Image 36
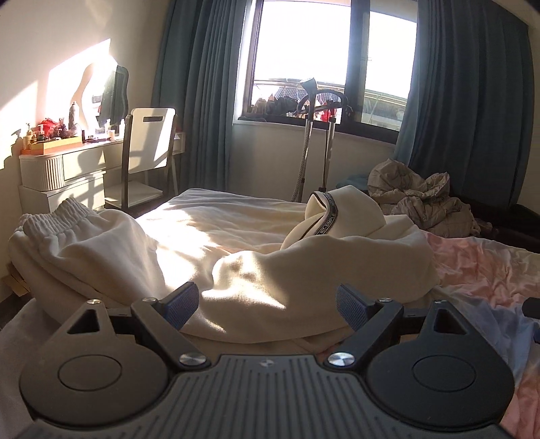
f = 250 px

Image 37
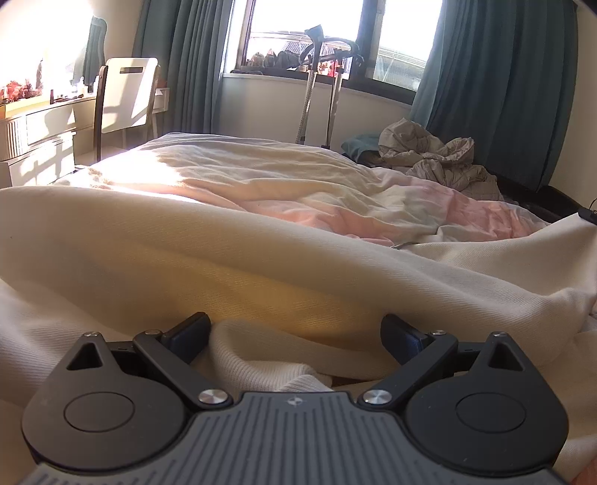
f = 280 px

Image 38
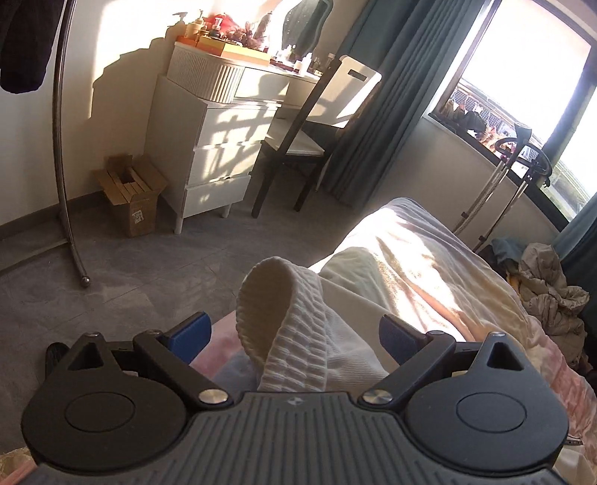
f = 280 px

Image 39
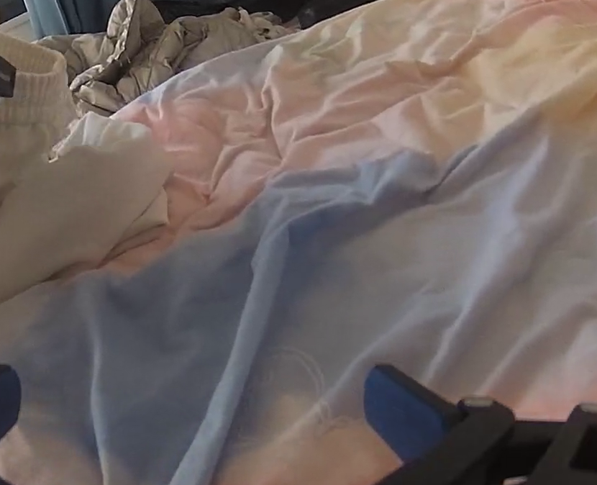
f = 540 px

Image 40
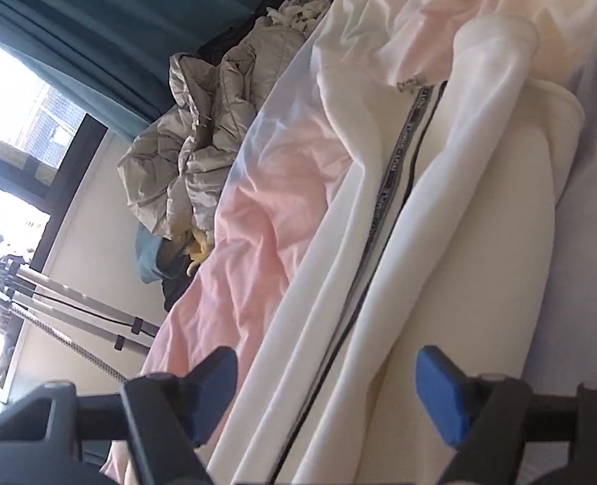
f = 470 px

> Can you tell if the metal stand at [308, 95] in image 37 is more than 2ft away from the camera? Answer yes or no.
yes
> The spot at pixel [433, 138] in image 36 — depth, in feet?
4.5ft
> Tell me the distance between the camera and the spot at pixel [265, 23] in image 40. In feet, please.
3.7ft
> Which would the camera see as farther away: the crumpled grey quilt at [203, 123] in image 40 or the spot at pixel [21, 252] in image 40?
the spot at pixel [21, 252] in image 40
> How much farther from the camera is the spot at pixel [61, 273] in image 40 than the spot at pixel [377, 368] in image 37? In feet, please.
4.7ft
